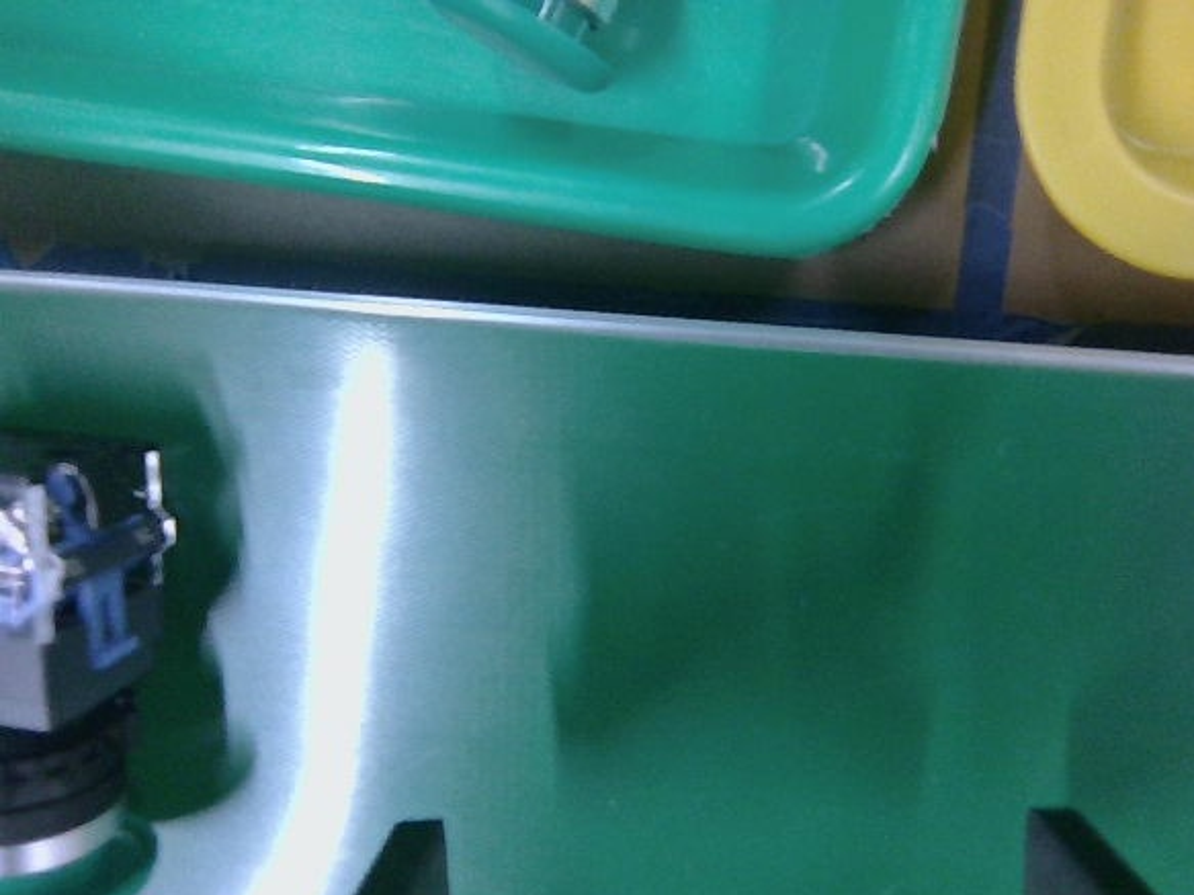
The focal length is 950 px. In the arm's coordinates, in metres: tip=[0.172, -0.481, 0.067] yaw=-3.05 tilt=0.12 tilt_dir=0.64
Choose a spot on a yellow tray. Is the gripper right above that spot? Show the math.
Yellow tray: pixel (1162, 107)
Spot straight below the gripper: (730, 821)
Gap right in the picture ≈ 0.085 m
Gap up in the picture ≈ 0.126 m
Picture right, in the arm's axes = (cos(yaw), sin(yaw)) = (cos(-3.05), sin(-3.05)) = (-0.996, -0.091)
Picture up, in the arm's axes = (-sin(yaw), cos(yaw)) = (0.091, -0.996)
Move = gap right * picture right + gap up * picture up = 0.085 * (-0.996, -0.091) + 0.126 * (0.091, -0.996) = (-0.073, -0.133) m
Target = tip + move = (0.172, -0.481) + (-0.073, -0.133) = (0.099, -0.614) m
Distance to move = sqrt((-0.073)^2 + (-0.133)^2) = 0.152 m
Lined up (within 0.02 m)? 0.152 >= 0.02, so no
